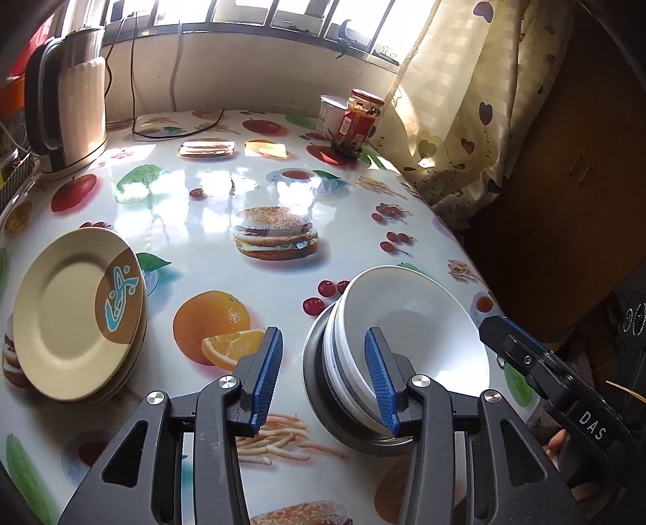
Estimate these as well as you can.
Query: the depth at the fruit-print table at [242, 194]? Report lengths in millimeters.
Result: 287 mm.
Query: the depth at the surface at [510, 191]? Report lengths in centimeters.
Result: 74.7 cm.
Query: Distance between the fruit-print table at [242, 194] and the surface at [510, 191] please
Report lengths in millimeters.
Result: 1003 mm.
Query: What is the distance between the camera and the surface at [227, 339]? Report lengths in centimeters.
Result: 17.9 cm.
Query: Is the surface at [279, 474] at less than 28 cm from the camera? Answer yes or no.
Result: Yes.
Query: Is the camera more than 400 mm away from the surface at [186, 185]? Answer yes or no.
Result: No.
